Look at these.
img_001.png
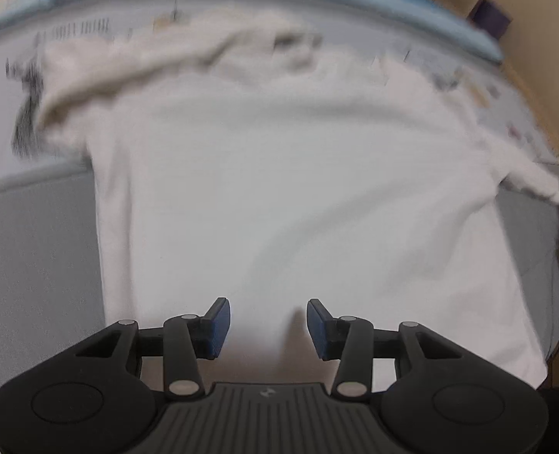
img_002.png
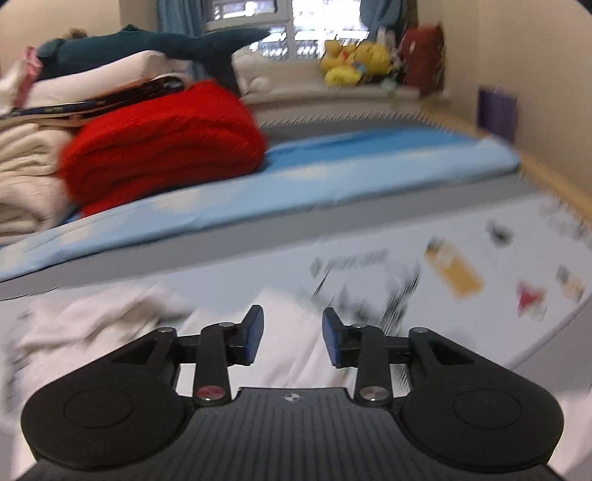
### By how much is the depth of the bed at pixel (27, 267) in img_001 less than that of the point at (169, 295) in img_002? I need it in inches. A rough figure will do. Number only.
10

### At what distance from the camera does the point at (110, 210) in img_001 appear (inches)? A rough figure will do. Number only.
7

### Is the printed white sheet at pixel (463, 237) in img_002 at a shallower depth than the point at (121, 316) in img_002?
No

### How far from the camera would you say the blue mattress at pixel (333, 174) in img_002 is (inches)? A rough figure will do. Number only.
25

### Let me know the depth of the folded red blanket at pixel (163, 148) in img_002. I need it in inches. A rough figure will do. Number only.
23

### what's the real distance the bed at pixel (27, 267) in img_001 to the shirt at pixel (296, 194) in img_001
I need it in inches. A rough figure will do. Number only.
9

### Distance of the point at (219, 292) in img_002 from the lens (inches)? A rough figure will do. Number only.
16

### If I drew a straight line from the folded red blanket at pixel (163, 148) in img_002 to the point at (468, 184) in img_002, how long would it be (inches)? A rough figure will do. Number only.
31

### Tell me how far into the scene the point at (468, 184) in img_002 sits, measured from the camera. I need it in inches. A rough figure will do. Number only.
24

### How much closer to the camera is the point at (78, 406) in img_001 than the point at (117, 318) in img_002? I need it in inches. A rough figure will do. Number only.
13

